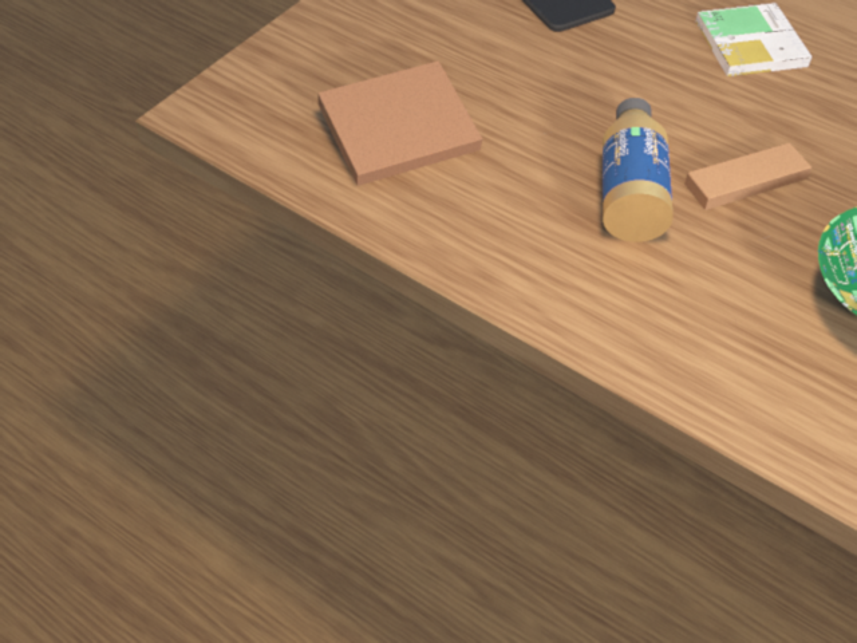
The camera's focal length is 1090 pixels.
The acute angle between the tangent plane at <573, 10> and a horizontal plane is 0°.
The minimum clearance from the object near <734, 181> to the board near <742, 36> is 11.1cm.
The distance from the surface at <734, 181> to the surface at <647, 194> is 11.0cm.
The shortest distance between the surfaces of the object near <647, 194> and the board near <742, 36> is 12.2cm.
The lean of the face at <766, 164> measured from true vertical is 90°.
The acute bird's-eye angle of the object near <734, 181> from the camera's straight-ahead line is 66°.
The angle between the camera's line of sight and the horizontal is 51°.
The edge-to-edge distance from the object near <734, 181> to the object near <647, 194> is 2.0cm.
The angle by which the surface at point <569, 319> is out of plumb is 90°.
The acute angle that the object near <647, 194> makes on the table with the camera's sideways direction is 85°.
